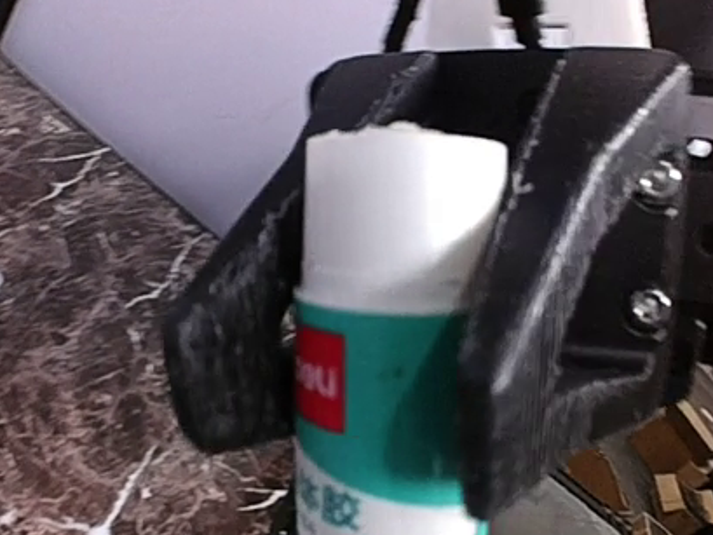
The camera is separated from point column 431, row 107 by 0.095 meters.
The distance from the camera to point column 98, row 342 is 0.493 meters.
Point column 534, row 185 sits 0.061 meters from the camera.
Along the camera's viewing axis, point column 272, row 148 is 0.752 meters out.
